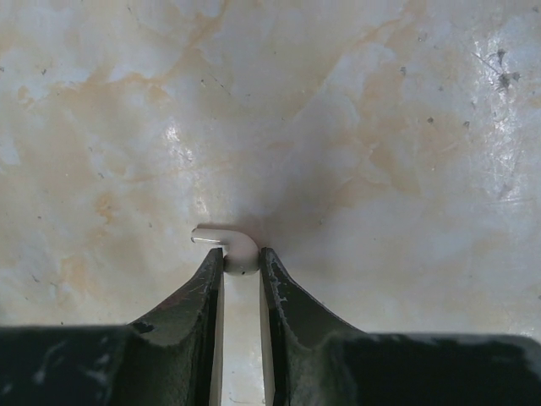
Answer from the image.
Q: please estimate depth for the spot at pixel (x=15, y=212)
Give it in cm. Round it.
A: 18 centimeters.
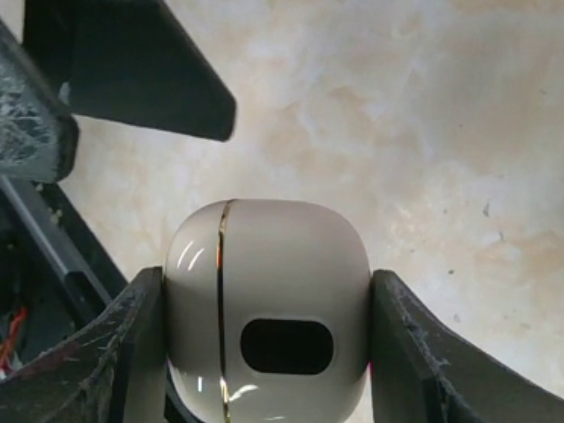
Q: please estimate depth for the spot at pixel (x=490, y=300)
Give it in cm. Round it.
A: 26 centimeters.
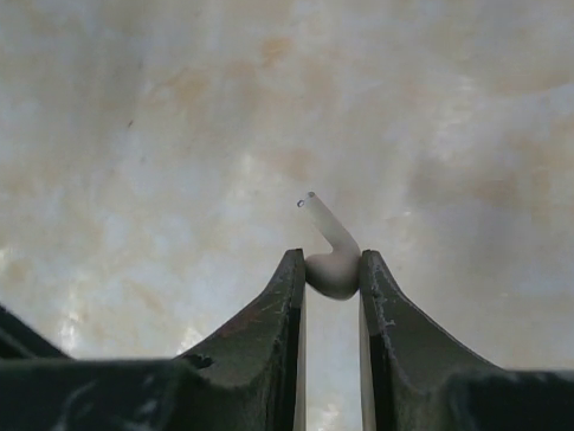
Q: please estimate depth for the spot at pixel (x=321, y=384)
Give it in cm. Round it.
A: 24 centimeters.
